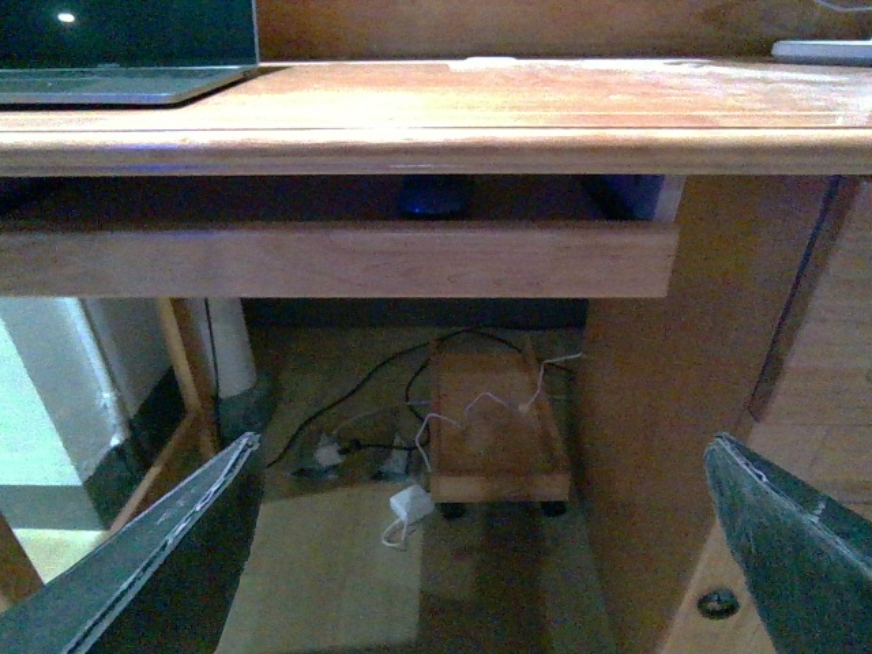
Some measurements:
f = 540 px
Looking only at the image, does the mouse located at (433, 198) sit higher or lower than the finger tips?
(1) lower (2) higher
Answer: 2
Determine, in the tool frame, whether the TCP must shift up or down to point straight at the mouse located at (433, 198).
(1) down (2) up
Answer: 1
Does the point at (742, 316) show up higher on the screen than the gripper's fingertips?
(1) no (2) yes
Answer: 2
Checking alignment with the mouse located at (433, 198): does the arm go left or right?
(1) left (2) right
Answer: 1
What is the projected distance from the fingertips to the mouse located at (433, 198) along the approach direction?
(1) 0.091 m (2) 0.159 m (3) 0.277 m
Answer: 3
